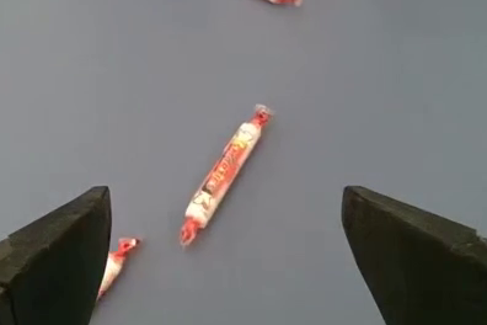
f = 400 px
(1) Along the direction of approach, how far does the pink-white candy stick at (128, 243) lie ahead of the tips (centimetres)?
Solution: 7.4 centimetres
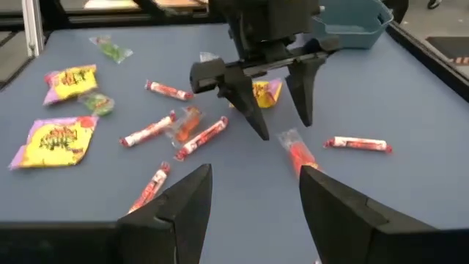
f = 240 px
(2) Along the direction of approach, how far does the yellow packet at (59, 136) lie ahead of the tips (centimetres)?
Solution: 17.9 centimetres
